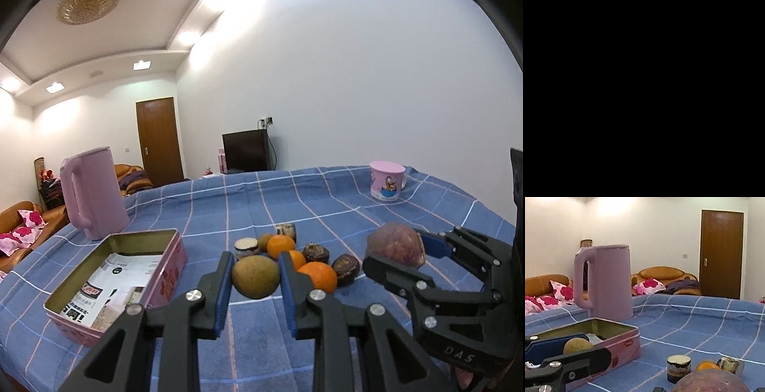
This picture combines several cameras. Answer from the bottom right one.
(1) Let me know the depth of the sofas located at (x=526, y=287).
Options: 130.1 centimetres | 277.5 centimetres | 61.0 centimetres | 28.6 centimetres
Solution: 277.5 centimetres
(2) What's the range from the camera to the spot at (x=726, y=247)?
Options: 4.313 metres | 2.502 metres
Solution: 4.313 metres
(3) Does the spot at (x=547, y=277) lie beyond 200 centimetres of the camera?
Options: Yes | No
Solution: Yes
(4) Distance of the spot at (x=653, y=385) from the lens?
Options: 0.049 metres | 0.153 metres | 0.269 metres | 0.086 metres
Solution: 0.269 metres
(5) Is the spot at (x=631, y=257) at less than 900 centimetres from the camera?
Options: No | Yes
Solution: Yes
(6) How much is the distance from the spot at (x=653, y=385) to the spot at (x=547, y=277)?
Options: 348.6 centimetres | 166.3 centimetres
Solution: 348.6 centimetres
